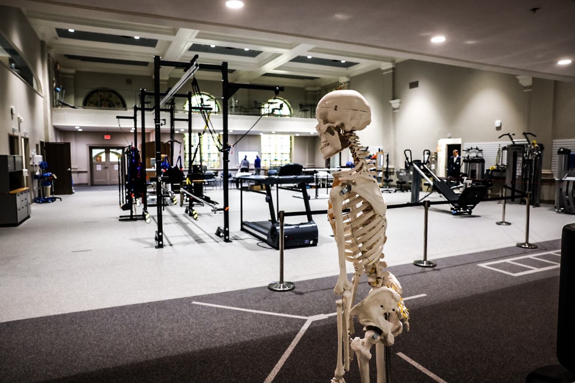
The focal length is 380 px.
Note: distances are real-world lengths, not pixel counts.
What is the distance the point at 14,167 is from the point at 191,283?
258 inches

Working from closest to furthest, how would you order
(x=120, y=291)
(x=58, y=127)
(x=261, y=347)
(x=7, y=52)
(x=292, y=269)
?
(x=261, y=347)
(x=120, y=291)
(x=292, y=269)
(x=7, y=52)
(x=58, y=127)

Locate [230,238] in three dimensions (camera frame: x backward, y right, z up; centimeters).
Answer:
(-672, -99, -82)

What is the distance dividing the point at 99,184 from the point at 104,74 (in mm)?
5812

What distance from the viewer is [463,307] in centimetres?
350

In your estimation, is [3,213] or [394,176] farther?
[394,176]

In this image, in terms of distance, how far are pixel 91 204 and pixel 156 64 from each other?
24.1 feet

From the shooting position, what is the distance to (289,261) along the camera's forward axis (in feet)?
16.9

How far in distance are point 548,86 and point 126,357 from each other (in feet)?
42.7

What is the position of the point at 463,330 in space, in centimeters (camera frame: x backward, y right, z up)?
(-303, 139, -110)

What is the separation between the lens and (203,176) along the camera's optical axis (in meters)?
9.31

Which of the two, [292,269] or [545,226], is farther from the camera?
[545,226]

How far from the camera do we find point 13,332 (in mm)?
3020

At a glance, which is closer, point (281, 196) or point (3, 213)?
point (3, 213)

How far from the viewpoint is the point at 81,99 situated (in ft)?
60.0

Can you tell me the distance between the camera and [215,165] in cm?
2248

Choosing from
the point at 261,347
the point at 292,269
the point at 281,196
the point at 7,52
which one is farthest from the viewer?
the point at 281,196

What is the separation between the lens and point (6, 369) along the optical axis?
247 cm

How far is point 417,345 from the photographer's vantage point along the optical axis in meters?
2.80

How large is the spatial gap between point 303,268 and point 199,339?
81.5 inches

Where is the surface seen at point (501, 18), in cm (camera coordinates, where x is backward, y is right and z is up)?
(-443, 248, 201)

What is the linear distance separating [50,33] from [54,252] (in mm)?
12501

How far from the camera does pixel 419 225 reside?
7.75m
